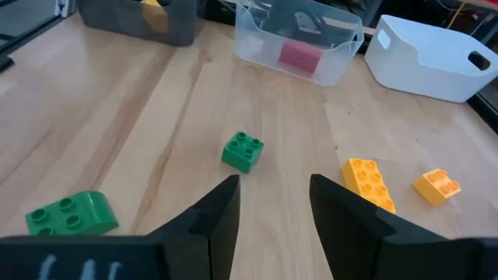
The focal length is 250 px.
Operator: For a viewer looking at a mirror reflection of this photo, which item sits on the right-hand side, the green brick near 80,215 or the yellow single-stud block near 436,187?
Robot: The green brick.
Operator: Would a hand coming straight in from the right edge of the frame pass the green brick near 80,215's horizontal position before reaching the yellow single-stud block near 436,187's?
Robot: No.
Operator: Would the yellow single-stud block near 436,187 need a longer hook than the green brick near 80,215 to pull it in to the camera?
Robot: Yes.
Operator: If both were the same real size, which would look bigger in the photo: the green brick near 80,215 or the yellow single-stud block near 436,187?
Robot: The green brick.
